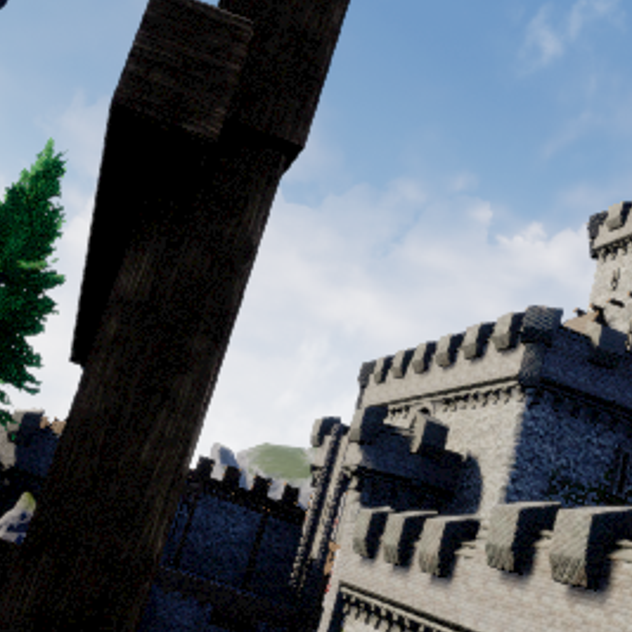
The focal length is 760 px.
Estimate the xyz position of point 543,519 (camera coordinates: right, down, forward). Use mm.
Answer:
(6203, 5915, 23696)

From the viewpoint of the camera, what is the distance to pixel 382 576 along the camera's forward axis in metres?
30.8

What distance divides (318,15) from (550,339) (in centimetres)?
3858

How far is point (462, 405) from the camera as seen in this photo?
1742 inches

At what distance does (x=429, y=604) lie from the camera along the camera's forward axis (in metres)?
27.0

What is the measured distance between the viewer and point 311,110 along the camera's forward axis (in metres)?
2.15

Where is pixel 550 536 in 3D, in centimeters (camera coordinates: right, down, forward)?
(615, 614, 2280)

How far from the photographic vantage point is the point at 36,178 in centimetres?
2504

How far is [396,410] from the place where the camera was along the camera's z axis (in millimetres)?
51758

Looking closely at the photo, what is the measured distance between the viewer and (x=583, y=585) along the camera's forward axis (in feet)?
67.1

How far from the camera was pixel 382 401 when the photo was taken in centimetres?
5420

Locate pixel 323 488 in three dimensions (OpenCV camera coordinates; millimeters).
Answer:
(44, 10549, 46928)

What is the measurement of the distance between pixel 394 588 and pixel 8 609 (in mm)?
29704

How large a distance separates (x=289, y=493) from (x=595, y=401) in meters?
19.7

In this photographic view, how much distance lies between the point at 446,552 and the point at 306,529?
67.8 feet

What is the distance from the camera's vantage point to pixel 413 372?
51.3 meters

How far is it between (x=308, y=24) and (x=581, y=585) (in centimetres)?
2084

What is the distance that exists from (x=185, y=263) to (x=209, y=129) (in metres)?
0.42
